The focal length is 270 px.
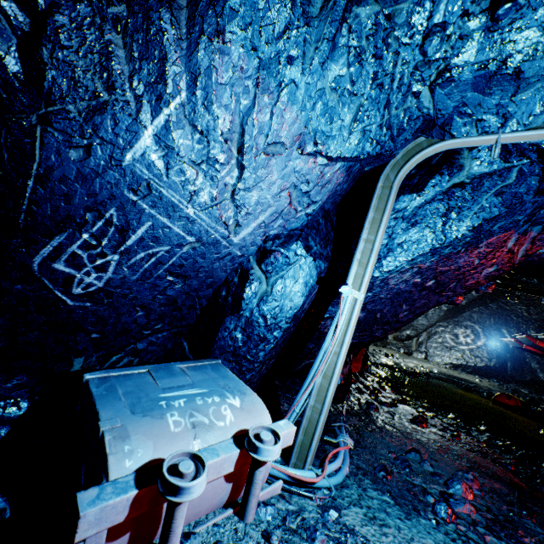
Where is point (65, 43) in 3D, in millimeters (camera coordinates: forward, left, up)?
(1522, 1158, 1277)

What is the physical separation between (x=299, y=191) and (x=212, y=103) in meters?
1.18

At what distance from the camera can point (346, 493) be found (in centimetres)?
268

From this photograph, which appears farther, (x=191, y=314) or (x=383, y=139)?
(x=191, y=314)

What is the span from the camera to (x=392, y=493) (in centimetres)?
285

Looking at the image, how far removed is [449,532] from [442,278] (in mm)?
2532

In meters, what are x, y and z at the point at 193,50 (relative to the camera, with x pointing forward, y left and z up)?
(1.73, 0.50, 1.41)

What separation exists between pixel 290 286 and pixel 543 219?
282 centimetres

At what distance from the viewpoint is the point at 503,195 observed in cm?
265

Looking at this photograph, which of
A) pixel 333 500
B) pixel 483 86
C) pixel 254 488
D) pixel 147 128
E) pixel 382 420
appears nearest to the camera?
pixel 147 128

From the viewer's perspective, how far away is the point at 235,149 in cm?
231

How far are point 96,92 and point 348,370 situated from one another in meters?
5.30

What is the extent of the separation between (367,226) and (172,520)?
288 centimetres

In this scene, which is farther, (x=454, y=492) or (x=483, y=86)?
(x=454, y=492)

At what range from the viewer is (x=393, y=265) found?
121 inches

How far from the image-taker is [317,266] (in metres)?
3.22

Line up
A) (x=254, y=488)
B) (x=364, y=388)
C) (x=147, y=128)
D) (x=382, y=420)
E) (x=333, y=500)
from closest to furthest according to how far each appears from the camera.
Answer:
(x=147, y=128), (x=254, y=488), (x=333, y=500), (x=382, y=420), (x=364, y=388)

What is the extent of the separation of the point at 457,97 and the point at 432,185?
0.79 metres

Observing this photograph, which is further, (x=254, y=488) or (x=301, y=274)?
(x=301, y=274)

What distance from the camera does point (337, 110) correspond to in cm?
235

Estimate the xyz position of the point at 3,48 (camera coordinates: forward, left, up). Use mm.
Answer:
(1500, 1479, 1235)

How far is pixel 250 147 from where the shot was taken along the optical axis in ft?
7.51

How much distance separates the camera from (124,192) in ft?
6.90
